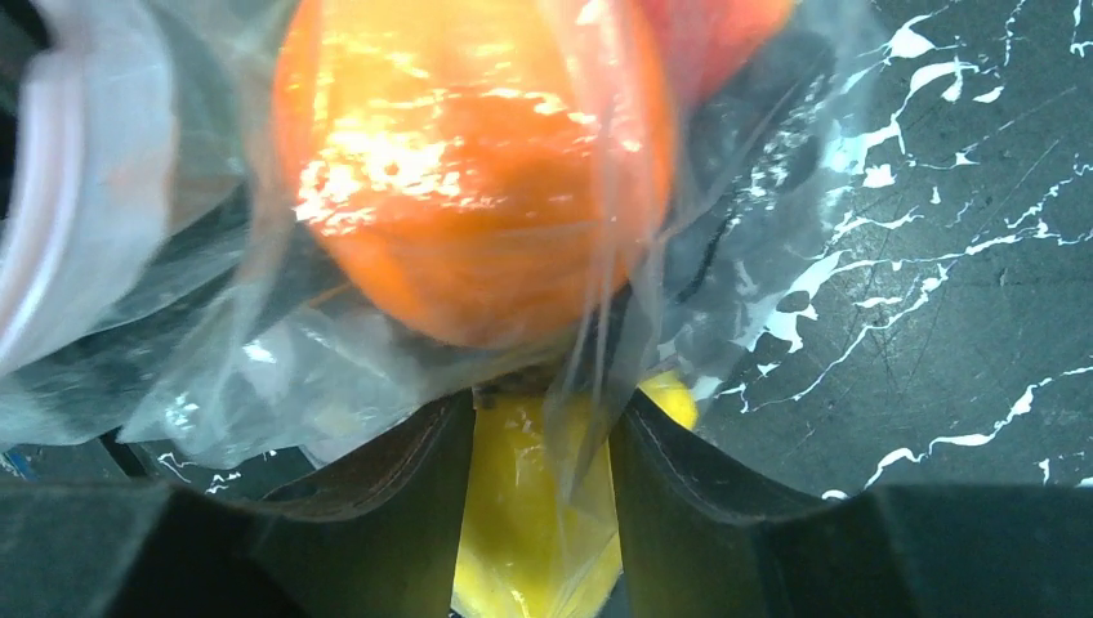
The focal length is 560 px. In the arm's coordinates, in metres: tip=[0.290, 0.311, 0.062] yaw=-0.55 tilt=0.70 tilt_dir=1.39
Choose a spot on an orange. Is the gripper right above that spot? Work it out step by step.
Orange: at (464, 180)
Going straight down, the gripper lands at: (540, 386)
Offset right in the picture: about -0.006 m
Offset up in the picture: about 0.054 m
Picture right, in the arm's axes = (cos(yaw), sin(yaw)) = (cos(-0.55), sin(-0.55)) = (0.853, -0.523)
Picture up, in the arm's axes = (-sin(yaw), cos(yaw)) = (0.523, 0.853)
Move = offset right * picture right + offset up * picture up = -0.006 * (0.853, -0.523) + 0.054 * (0.523, 0.853) = (0.023, 0.049) m
Goal = tip + move = (0.290, 0.311) + (0.023, 0.049) = (0.313, 0.360) m
Distance to move = sqrt(0.023^2 + 0.049^2) = 0.054 m
Lined up (within 0.02 m)? 0.054 >= 0.02, so no
